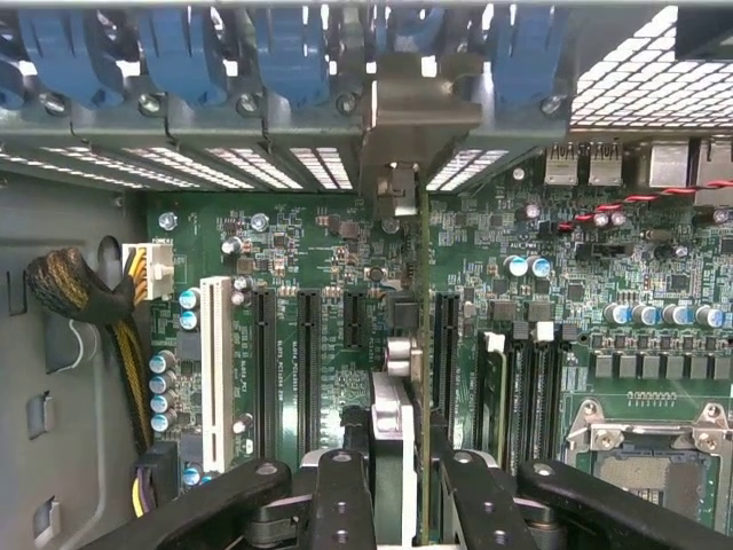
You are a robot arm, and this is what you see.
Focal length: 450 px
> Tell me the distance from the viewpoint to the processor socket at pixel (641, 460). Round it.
8 inches
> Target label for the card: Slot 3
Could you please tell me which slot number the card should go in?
The card should go in slot 3.
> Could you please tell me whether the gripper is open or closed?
Closed around a card
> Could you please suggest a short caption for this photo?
Robot gripper working inside a computer case
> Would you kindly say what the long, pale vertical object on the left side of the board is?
A white expansion slot
